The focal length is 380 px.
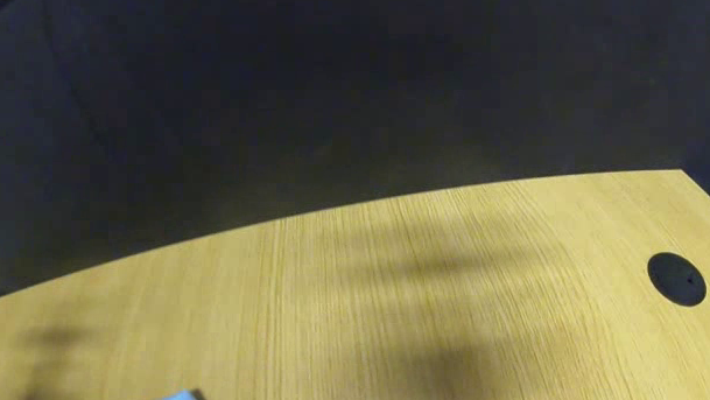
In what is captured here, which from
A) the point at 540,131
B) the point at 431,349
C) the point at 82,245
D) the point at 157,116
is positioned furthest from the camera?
the point at 82,245

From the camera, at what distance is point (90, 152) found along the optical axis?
8.75 inches

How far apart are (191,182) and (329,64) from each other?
5.41 inches

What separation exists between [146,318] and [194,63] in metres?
0.208

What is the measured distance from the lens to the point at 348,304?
0.721ft

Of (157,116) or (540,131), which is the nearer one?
(157,116)

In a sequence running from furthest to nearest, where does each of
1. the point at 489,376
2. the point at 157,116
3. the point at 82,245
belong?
1. the point at 82,245
2. the point at 157,116
3. the point at 489,376

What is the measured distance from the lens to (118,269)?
0.298m

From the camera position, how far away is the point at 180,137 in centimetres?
23.0

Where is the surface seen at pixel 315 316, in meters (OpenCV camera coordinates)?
(-0.025, 0.080, 0.217)

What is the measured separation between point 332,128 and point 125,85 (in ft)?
0.453

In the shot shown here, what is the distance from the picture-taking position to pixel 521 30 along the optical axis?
0.188 m

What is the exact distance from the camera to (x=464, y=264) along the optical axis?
0.230 m

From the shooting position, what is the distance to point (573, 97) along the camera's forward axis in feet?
0.725

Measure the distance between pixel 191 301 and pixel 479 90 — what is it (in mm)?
257

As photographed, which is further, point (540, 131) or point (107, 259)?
point (107, 259)

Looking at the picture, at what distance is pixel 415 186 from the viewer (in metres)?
0.284

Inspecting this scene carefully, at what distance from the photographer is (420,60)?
0.206 metres

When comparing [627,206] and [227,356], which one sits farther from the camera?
[627,206]

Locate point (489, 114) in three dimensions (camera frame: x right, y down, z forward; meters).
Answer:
(0.087, -0.069, 0.236)

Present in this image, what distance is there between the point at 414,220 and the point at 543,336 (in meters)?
0.131

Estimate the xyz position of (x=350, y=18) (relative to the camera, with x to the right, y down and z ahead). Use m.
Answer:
(-0.002, -0.116, 0.184)

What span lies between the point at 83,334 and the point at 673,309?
0.451 metres
